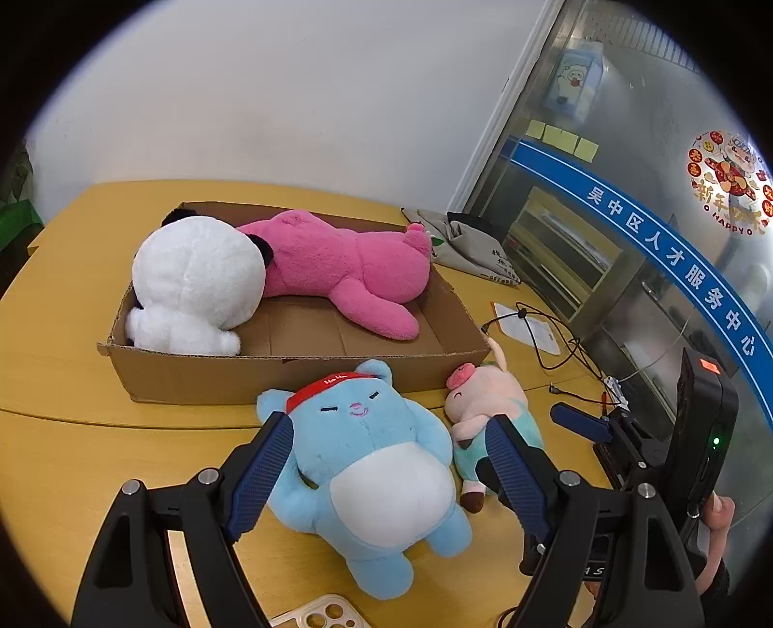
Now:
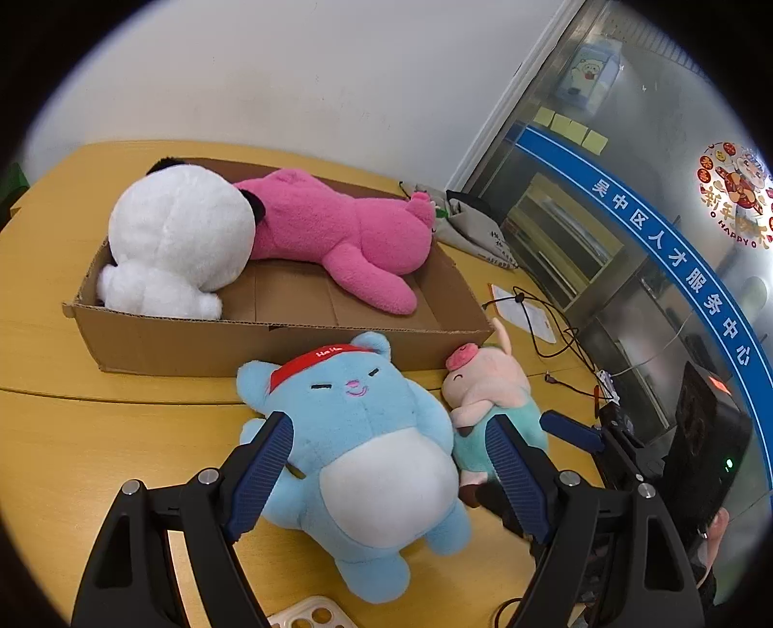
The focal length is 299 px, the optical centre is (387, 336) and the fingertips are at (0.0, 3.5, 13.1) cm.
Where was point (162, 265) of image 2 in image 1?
[185, 309]
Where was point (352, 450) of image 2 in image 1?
[357, 462]
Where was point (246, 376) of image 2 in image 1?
[265, 403]
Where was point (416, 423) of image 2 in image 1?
[414, 438]
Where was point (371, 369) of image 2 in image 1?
[371, 393]
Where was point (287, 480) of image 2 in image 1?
[302, 490]
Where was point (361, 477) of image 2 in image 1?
[365, 486]
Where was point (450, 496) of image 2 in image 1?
[448, 503]
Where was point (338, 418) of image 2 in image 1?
[344, 436]
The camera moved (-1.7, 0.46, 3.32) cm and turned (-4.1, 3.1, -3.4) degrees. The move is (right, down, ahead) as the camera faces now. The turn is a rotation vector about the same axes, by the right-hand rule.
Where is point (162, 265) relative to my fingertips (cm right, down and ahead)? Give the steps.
In image 1: (185, 309)
Lens distortion: too large to triangulate
Depth ≈ 18.8 cm
Right of the camera ≈ -18.4 cm
Down from the camera ≈ -5.7 cm
Offset = (right, down, depth) − fingertips = (-18.4, -5.7, 18.8) − (0.0, 3.5, 13.1) = (-18.4, -9.2, 5.7) cm
Between the fingers? no
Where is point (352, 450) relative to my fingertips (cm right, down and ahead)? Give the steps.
In image 1: (357, 462)
Lens distortion: too large to triangulate
Depth ≈ 18.1 cm
Right of the camera ≈ -2.2 cm
Down from the camera ≈ 7.4 cm
Offset = (right, down, depth) − fingertips = (-2.2, 7.4, 18.1) − (0.0, 3.5, 13.1) = (-2.2, 3.9, 5.0) cm
Between the fingers? no
